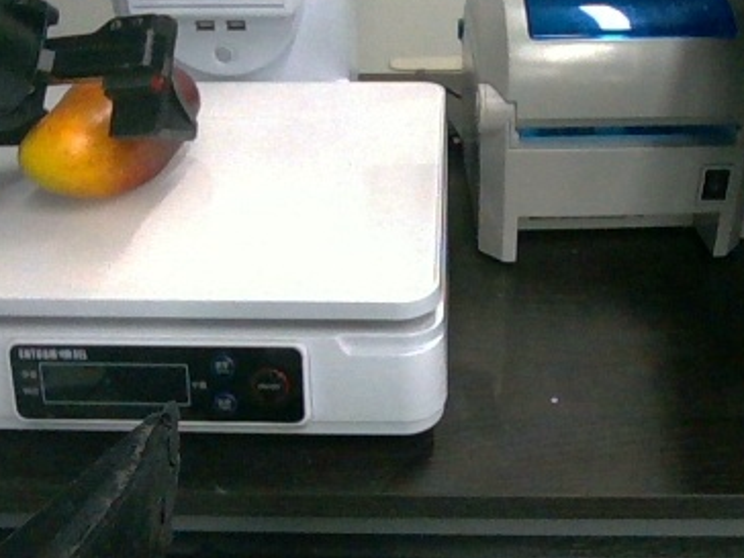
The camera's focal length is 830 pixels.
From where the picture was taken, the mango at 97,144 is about 412 millimetres away.
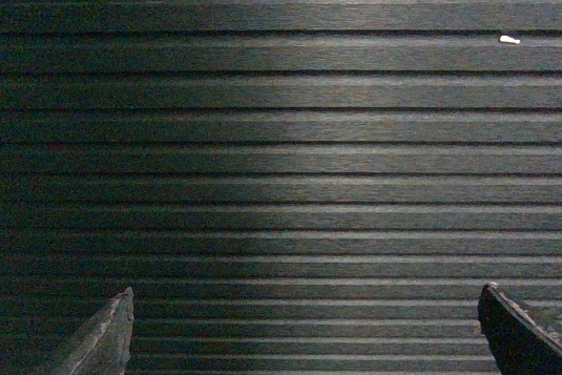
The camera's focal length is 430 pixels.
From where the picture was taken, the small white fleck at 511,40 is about 241 millimetres away.
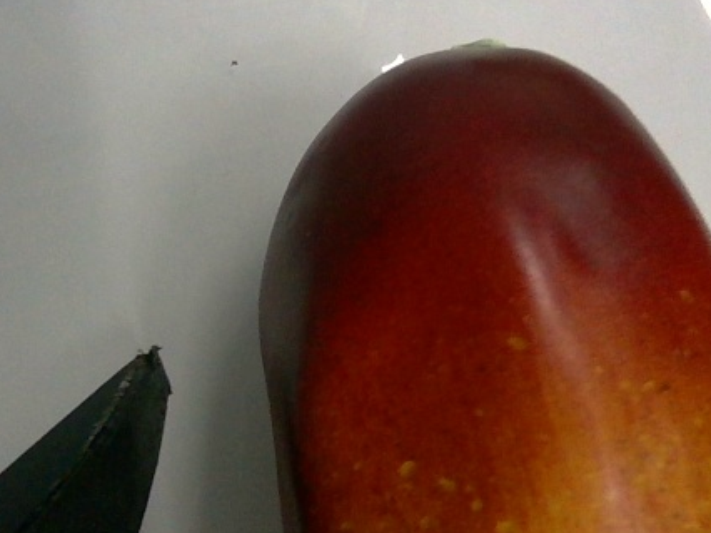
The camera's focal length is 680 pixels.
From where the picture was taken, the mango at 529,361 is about 63 millimetres away.
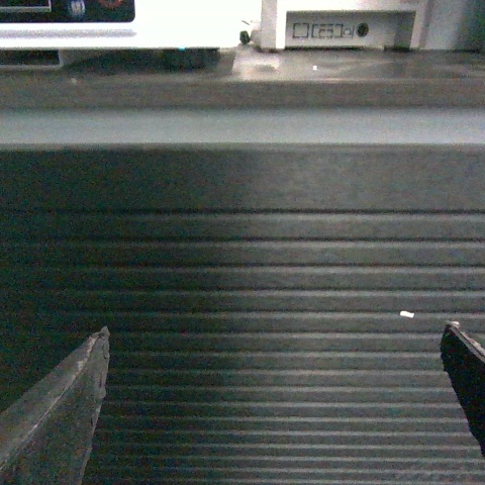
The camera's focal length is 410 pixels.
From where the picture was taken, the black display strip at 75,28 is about 263 millimetres away.
